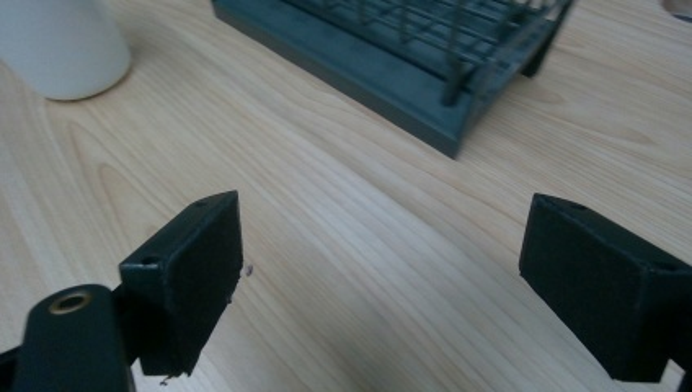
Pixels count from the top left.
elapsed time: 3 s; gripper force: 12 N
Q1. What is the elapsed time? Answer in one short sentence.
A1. The elapsed time is 3 s.

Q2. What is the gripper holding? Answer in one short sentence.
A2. The gripper isn't holding anything.

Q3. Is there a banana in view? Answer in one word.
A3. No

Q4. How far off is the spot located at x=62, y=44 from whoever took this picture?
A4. 0.204 m.

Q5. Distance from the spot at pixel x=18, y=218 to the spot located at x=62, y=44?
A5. 0.102 m.

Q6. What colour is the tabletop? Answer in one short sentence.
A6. The tabletop is a light wood colour.

